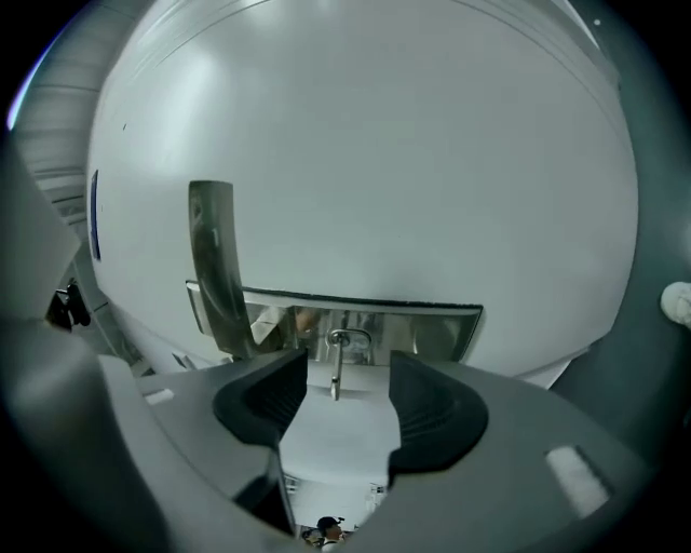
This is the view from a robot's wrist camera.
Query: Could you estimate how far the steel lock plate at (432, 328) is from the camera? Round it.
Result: Looks like 13 cm.
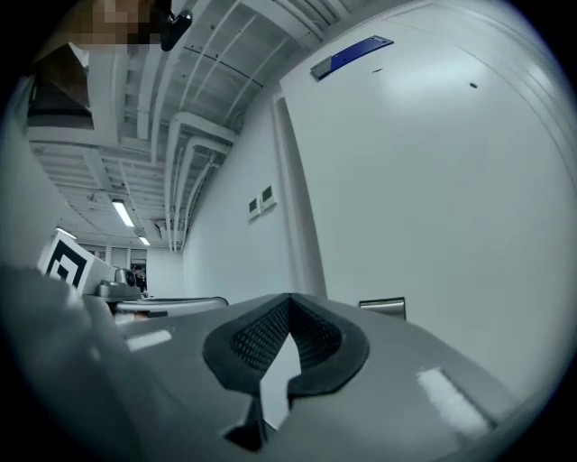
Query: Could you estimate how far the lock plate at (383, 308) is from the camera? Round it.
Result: Looks like 16 cm.
